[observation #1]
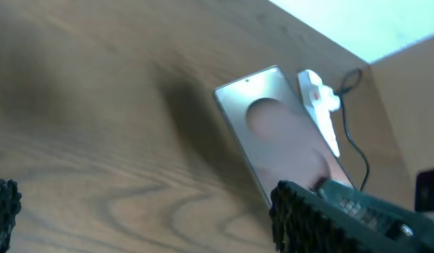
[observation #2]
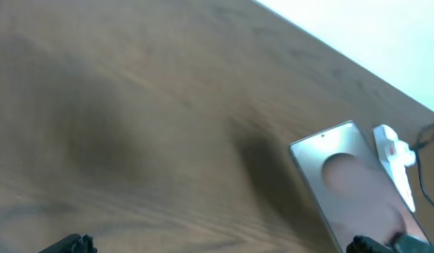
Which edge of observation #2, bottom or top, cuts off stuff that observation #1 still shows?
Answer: bottom
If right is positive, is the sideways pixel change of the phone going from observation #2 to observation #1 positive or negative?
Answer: negative
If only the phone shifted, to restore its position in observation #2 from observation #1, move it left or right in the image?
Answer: right
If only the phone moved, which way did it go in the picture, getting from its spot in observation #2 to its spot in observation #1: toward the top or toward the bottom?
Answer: toward the top
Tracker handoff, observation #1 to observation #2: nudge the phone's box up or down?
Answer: down
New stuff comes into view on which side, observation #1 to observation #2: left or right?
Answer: left
